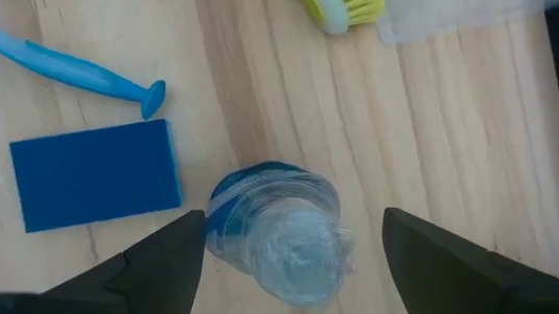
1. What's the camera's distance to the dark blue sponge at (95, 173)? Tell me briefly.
Maybe 0.226 metres.
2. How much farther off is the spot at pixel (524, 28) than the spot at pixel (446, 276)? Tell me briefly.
Roughly 0.209 metres farther from the camera.
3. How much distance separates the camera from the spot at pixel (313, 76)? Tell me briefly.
Roughly 0.261 metres from the viewpoint.
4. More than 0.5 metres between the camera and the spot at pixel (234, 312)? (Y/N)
N.
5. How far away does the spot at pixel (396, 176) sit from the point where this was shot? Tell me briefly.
Roughly 0.272 metres from the viewpoint.
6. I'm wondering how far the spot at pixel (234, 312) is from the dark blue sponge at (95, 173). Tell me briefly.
roughly 0.144 metres
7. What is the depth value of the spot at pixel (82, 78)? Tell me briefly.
Depth: 0.216 metres.
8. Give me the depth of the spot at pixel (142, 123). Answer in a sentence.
Its depth is about 0.231 metres.
